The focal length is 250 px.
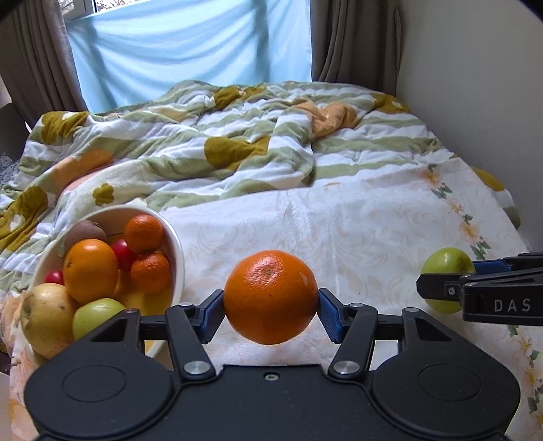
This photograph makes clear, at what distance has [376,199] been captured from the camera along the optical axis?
267 millimetres

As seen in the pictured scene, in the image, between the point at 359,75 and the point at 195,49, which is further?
the point at 359,75

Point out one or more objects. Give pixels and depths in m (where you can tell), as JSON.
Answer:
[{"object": "wall", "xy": [475, 84]}, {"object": "white floral cloth", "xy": [339, 230], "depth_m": 0.239}, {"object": "apple", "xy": [443, 268]}, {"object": "white bowl", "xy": [171, 244], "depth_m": 0.197}]

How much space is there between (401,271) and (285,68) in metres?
1.333

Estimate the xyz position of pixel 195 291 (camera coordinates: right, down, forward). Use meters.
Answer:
(-0.064, 0.046, 0.206)

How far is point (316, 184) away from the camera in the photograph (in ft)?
1.772

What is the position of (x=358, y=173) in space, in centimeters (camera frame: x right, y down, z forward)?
(19.8, -14.6, 54.2)

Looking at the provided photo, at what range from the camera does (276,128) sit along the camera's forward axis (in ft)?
2.060

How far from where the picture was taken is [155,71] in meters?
1.012

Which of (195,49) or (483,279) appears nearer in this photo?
(483,279)

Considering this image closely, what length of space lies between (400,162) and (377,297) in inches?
19.80

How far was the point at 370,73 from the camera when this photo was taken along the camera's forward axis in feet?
3.383

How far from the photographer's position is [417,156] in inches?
24.28

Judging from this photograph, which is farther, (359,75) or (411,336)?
(359,75)

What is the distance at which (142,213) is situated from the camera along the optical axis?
0.734 feet

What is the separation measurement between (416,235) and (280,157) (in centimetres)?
33.7

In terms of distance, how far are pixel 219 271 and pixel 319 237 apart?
0.097 metres

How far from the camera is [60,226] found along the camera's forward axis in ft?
1.614
